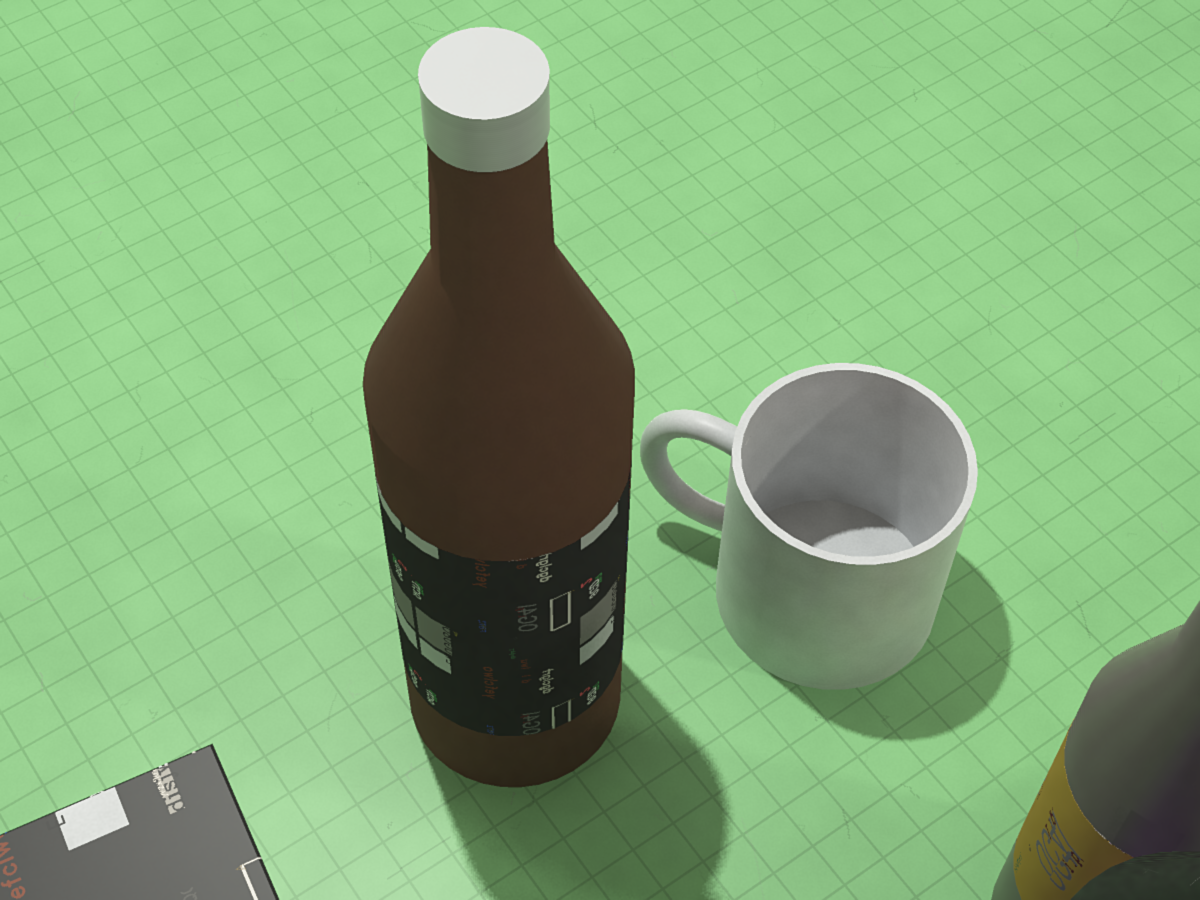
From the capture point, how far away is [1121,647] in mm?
689

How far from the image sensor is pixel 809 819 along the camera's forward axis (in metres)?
0.65

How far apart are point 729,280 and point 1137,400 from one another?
6.80 inches

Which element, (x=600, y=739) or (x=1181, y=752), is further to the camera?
(x=600, y=739)

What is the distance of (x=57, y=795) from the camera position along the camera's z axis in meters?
0.65

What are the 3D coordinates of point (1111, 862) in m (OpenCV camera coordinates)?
(0.144, 0.116, 0.528)

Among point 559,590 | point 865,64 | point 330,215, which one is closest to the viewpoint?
point 559,590

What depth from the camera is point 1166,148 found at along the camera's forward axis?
835 millimetres

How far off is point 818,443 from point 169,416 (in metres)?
0.26

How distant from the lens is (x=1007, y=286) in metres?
0.79

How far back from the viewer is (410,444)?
1.650ft

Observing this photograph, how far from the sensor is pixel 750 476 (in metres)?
0.68

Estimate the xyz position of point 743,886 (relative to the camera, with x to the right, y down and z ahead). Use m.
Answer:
(0.048, 0.147, 0.634)

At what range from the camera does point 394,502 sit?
1.749ft

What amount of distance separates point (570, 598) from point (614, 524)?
0.03 meters

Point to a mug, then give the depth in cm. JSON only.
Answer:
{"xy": [832, 494], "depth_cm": 71.6}

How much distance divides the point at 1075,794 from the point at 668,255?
13.31 inches

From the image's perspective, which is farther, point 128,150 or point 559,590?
point 128,150
